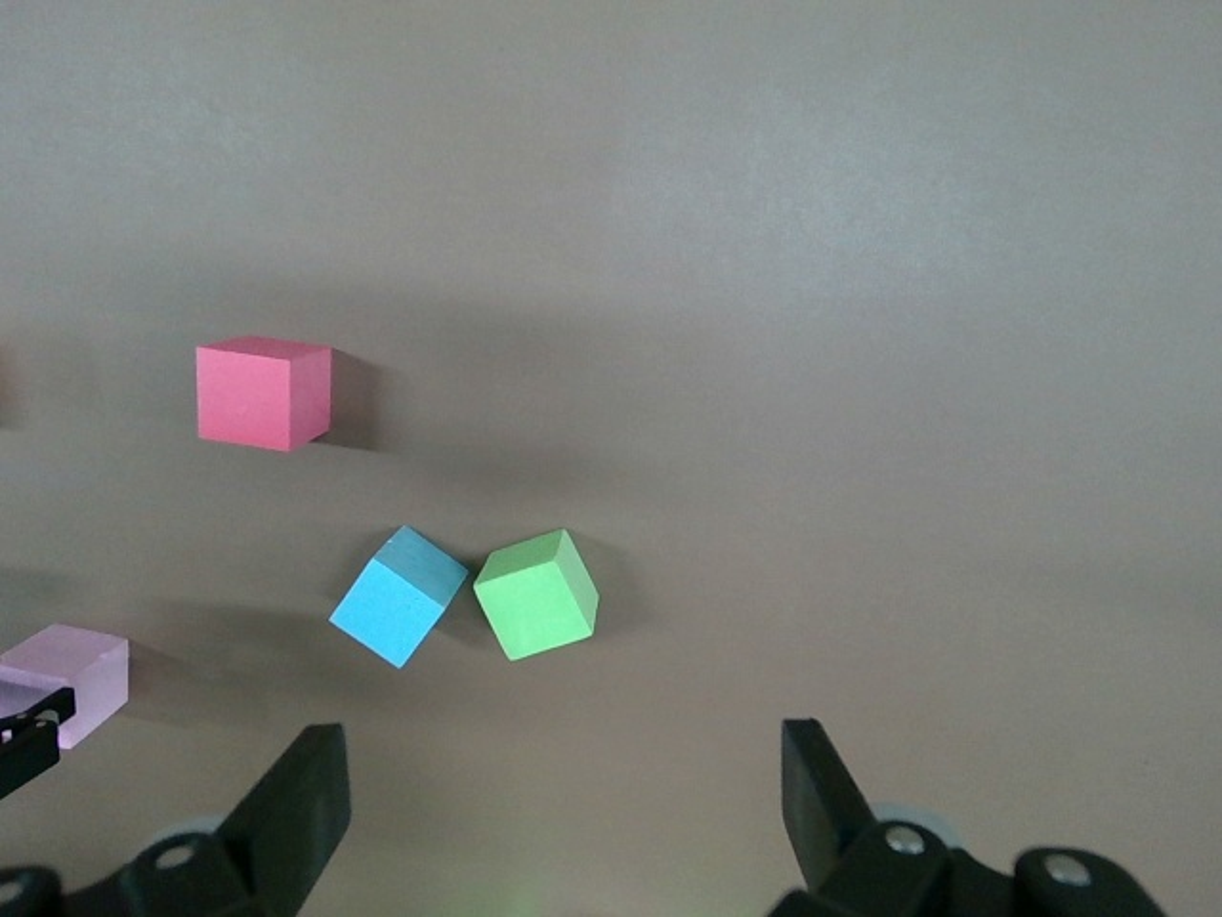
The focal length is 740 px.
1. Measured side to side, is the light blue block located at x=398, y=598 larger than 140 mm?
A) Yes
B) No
B) No
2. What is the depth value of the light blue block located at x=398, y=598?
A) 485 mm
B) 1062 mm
A) 485 mm
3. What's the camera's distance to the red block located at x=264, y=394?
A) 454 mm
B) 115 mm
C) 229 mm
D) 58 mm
A) 454 mm
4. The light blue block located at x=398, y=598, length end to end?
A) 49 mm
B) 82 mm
B) 82 mm
